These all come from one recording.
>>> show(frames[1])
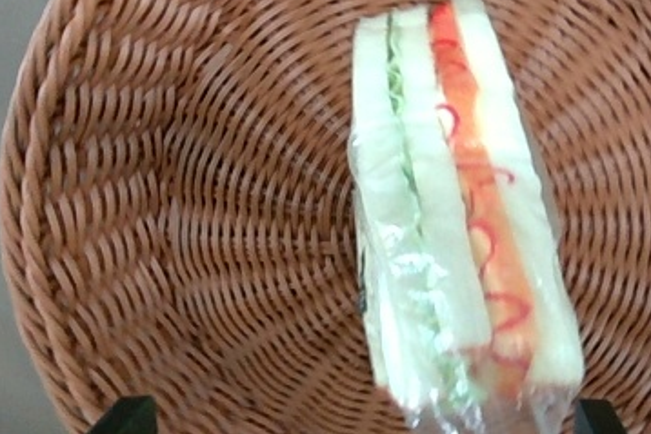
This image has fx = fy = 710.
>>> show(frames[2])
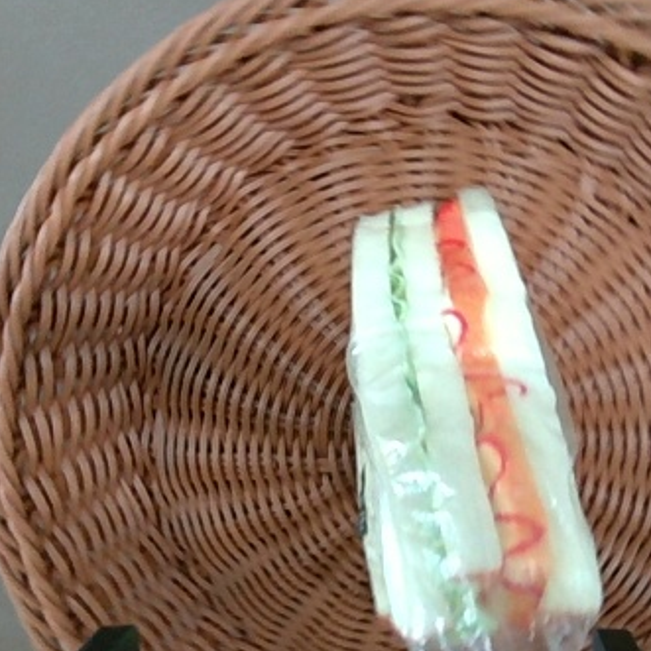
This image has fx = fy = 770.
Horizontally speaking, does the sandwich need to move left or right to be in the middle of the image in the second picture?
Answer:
left
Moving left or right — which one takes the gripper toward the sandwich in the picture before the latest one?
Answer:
right
